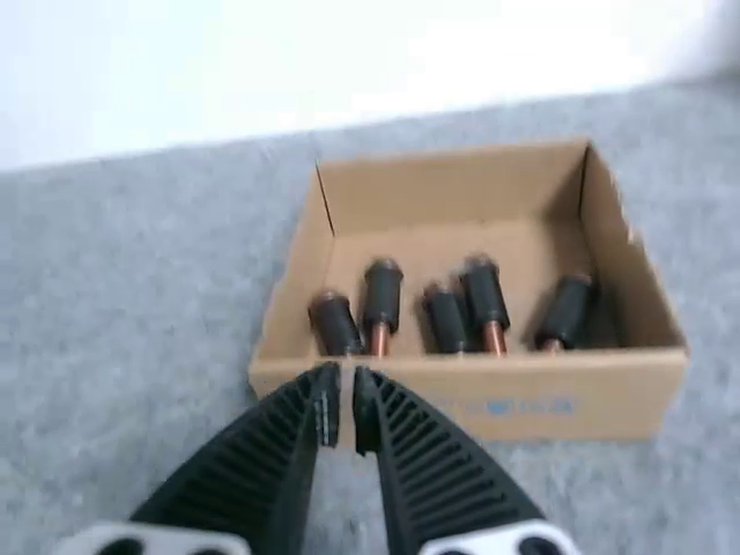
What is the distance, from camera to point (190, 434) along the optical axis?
232 millimetres

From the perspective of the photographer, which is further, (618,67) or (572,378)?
(618,67)

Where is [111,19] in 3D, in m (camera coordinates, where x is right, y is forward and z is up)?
(-0.202, 0.387, 0.193)

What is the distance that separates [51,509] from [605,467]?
0.726 ft

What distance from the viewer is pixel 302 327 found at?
0.831 ft

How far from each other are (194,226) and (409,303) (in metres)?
0.175

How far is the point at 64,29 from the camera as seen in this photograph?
391 millimetres

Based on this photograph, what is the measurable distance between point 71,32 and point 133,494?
1.161 ft

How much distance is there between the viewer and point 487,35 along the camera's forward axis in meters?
0.399

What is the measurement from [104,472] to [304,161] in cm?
25.8

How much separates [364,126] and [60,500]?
33.2cm

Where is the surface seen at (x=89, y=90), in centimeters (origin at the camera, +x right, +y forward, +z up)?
(-23.8, 42.3, 15.2)

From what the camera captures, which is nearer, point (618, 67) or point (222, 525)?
point (222, 525)

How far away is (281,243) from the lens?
330 mm

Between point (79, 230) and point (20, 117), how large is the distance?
14.6 centimetres

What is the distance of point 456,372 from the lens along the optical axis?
0.585ft

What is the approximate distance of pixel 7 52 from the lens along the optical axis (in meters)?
0.401

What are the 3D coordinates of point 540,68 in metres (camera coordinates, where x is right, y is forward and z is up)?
(0.125, 0.416, 0.167)

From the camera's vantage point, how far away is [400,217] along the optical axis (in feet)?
1.028

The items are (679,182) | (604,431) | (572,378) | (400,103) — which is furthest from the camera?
(400,103)

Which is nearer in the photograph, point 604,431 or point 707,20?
point 604,431

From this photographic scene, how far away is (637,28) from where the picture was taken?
39.6cm

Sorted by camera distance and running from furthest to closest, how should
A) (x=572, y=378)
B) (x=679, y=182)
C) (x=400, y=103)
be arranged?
(x=400, y=103)
(x=679, y=182)
(x=572, y=378)
